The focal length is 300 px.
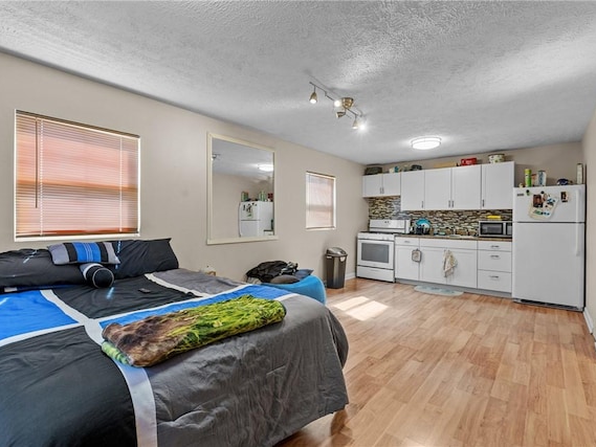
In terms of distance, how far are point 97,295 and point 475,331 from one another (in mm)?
3577

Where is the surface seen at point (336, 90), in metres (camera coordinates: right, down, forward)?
(0.36, -1.23, 2.80)

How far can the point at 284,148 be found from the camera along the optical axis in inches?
181

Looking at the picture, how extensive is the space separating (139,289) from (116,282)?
0.40m

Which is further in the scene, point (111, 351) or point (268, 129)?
point (268, 129)

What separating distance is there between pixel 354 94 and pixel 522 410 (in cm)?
277

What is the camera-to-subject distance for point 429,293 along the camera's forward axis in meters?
4.92

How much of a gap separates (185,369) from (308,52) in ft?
6.97

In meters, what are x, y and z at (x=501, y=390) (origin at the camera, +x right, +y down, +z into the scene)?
(1.46, 1.20, 2.16)

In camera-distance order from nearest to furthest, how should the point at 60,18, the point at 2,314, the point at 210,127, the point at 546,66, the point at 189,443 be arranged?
the point at 189,443, the point at 2,314, the point at 60,18, the point at 546,66, the point at 210,127

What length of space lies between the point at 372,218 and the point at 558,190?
3.27 m

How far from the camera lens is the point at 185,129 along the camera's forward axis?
3385 mm

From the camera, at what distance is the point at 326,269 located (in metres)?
5.42

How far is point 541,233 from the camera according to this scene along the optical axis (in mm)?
4136

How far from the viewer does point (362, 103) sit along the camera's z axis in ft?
10.2

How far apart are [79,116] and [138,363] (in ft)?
8.25

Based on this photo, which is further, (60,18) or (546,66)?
(546,66)

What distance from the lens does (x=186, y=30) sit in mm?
1960

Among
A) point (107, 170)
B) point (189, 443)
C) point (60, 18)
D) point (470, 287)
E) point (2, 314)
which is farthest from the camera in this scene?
point (470, 287)

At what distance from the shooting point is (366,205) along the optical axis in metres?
6.63

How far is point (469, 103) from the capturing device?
3.10 meters

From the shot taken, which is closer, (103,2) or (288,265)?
(103,2)

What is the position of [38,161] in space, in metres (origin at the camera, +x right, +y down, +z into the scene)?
(-2.09, -0.50, 2.45)
